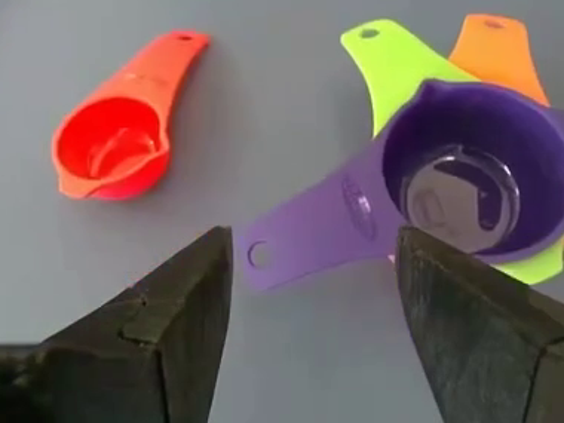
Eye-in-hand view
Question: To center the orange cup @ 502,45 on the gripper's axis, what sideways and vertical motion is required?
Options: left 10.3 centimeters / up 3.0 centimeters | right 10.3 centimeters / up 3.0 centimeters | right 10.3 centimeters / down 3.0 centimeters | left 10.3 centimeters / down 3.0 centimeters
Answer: right 10.3 centimeters / up 3.0 centimeters

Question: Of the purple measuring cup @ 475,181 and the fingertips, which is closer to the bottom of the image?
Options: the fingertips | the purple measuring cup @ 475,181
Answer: the fingertips

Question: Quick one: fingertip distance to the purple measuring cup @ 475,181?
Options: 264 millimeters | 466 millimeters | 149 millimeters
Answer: 149 millimeters

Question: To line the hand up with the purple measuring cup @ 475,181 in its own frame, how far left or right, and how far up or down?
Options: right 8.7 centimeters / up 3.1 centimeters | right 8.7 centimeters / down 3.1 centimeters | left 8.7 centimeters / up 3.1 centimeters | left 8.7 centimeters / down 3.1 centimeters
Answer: right 8.7 centimeters / down 3.1 centimeters

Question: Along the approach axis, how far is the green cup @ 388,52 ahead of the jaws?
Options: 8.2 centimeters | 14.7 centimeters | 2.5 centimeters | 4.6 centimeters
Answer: 14.7 centimeters

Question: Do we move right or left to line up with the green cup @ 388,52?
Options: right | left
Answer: right

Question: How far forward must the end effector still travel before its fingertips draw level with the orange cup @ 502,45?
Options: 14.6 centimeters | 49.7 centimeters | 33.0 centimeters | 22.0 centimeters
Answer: 14.6 centimeters

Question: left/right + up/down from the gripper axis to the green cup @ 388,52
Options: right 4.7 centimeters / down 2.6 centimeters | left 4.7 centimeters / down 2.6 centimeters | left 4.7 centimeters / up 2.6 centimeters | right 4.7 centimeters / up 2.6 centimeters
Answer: right 4.7 centimeters / up 2.6 centimeters

